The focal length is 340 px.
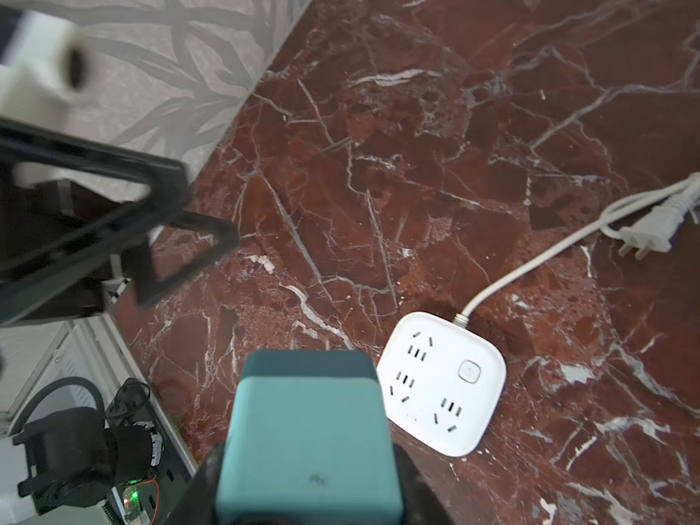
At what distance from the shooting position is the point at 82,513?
0.440 metres

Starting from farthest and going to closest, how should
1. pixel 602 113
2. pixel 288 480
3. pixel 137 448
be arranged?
1. pixel 137 448
2. pixel 602 113
3. pixel 288 480

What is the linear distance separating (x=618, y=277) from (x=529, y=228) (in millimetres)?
75

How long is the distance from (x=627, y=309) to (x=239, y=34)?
25.24 inches

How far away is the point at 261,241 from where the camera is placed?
1.521ft

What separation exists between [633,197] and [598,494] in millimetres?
225

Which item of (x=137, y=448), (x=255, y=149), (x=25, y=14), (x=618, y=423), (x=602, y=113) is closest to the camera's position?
(x=25, y=14)

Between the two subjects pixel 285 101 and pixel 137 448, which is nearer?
pixel 137 448

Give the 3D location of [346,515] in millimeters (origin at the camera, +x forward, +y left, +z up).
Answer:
(69, 1, -48)

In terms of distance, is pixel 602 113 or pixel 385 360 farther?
pixel 602 113

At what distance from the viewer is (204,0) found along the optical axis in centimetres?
51.0

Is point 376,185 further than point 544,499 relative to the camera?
Yes

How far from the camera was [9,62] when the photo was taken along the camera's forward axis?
137 millimetres

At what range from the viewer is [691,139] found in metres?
0.330

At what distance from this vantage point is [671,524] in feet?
0.876

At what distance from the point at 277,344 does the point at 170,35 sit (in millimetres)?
472

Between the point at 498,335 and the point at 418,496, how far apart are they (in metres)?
0.287

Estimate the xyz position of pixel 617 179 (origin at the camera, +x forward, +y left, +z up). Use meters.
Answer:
(0.340, -0.232, 0.069)

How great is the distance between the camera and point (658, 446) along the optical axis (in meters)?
0.281

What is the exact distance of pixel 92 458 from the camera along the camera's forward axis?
12.48 inches

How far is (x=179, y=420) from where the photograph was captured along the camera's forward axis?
42.9 centimetres

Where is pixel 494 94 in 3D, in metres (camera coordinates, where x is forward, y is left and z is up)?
(0.403, -0.154, 0.173)

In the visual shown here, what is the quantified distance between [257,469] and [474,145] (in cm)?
39.1
